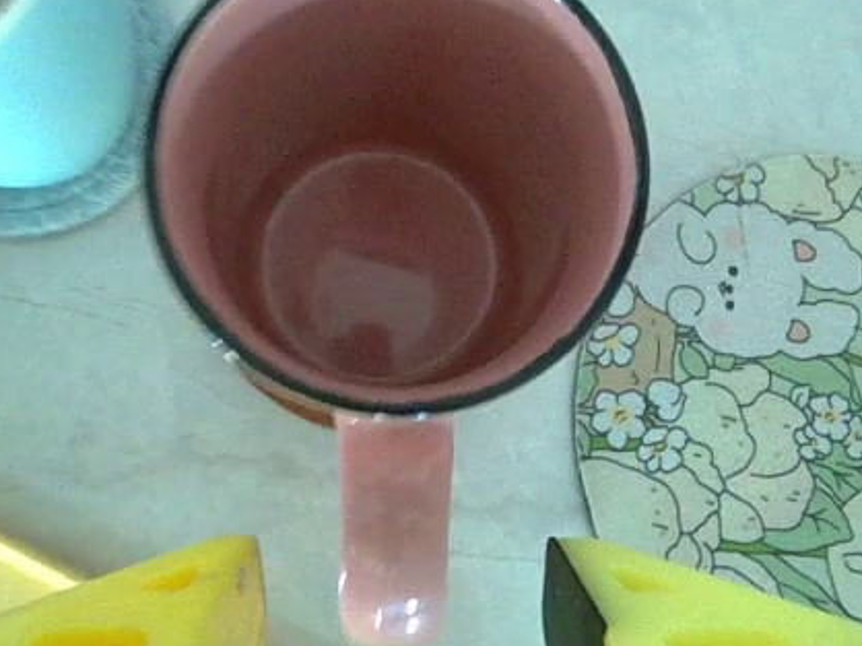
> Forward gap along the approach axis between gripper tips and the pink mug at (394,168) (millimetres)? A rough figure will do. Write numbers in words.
One hundred seventy-eight millimetres
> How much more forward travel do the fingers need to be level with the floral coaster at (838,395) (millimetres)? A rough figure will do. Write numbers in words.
One hundred fifty-one millimetres
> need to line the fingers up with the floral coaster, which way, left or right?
Right
